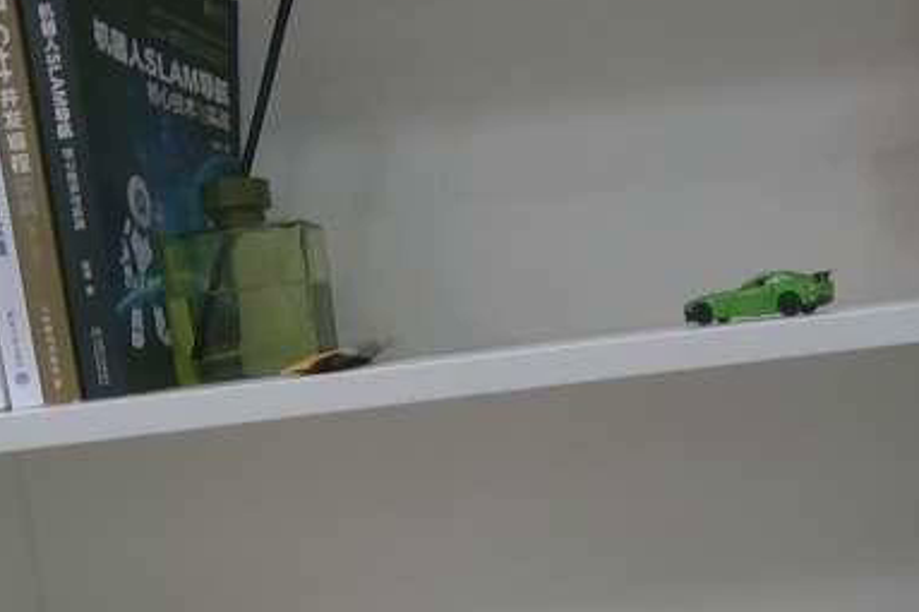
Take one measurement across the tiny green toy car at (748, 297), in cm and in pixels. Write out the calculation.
Physical size ≈ 8.0 cm
Opposite edges: (685, 306), (833, 287)
Size in pixels = sqrt((833 - 685)^2 + (306 - 287)^2) = 149 px
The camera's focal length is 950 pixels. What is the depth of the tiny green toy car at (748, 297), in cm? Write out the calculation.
Distance from the camera = focal length * physical size / size in pixels = 950 * 8.0 / 149 = 51.0 cm
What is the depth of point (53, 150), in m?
0.483
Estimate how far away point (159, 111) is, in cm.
56.3
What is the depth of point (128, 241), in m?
0.516
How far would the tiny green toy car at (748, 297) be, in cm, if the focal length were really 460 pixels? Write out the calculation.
Distance from the camera = focal length * physical size / size in pixels = 460 * 8.0 / 149 = 24.7 cm
